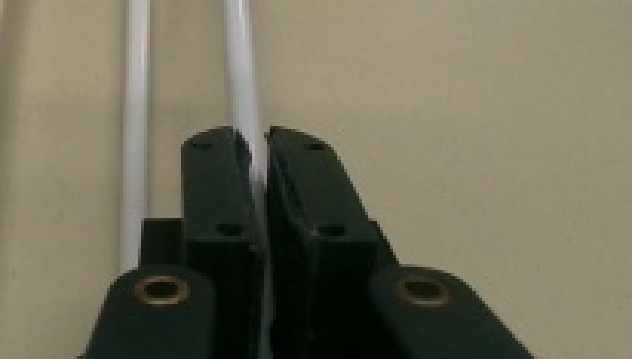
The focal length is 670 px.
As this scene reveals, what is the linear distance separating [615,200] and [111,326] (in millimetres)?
157

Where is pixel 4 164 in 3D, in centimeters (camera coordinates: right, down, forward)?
(-6.9, -0.3, 13.9)

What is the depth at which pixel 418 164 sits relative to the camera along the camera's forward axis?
17.6cm

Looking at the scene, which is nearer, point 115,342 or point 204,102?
point 115,342

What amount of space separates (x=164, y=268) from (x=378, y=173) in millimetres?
102

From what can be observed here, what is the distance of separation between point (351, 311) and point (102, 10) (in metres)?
0.129

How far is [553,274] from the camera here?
16.8cm

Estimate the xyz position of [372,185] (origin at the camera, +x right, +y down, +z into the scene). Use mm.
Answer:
(13, 1, 167)

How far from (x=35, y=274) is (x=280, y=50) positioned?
0.092 meters

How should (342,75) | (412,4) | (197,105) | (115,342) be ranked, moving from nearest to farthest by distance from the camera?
(115,342)
(197,105)
(342,75)
(412,4)

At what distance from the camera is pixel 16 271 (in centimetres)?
12.7

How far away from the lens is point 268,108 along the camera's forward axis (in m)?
0.171

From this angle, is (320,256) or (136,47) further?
(136,47)

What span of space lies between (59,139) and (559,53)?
15.3 cm

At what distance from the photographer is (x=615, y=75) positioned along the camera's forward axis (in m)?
0.221

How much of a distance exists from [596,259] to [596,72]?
7.0 centimetres

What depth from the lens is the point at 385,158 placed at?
173mm

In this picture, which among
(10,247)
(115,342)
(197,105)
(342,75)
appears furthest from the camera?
(342,75)

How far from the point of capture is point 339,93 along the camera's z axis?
182 millimetres

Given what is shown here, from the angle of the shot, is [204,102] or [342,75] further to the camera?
[342,75]

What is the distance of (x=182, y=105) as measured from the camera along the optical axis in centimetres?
16.3

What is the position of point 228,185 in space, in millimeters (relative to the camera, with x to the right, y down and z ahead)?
(-12, 1, 89)

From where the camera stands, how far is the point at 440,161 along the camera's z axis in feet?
0.585
